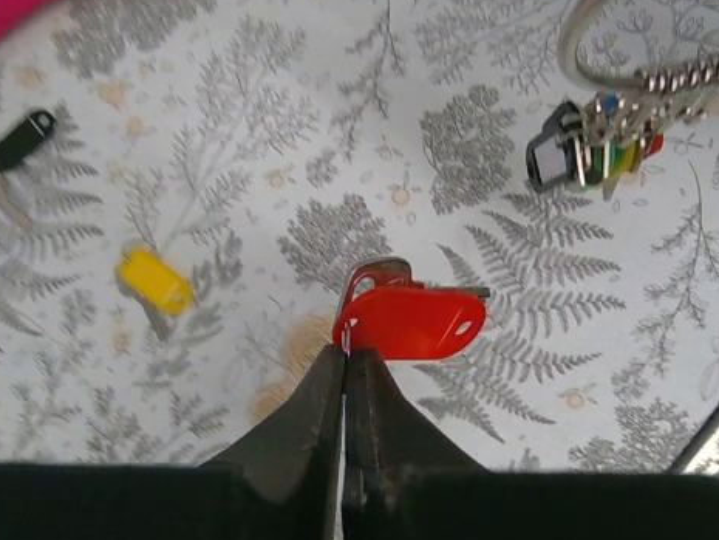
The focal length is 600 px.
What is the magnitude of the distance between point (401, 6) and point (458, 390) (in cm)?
22.0

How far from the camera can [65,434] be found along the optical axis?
349mm

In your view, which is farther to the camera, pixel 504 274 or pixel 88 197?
pixel 88 197

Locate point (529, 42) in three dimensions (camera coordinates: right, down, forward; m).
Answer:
(0.095, -0.126, 0.337)

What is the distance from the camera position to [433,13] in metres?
0.346

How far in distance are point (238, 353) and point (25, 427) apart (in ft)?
0.458

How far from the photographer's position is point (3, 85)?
0.380 metres

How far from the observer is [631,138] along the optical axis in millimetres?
206

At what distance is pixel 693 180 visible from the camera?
1.039 ft

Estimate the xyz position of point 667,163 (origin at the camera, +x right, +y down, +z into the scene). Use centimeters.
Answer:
(16.3, -5.7, 31.9)

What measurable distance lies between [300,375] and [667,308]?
0.650 feet

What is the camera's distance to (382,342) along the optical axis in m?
0.151

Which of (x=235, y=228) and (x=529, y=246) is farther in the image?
(x=235, y=228)

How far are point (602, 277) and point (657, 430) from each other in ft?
0.274

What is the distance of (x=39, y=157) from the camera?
371 mm

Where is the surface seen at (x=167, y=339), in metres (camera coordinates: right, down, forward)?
(-0.111, 0.040, 0.347)

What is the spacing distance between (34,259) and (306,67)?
7.93 inches

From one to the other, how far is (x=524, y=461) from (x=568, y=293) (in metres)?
0.092

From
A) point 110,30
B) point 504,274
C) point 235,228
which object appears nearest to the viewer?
point 504,274

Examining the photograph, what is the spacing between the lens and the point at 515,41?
13.30 inches

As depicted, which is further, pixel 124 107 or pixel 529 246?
pixel 124 107

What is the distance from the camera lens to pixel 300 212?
344mm

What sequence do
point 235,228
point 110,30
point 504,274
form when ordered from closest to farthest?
point 504,274, point 235,228, point 110,30
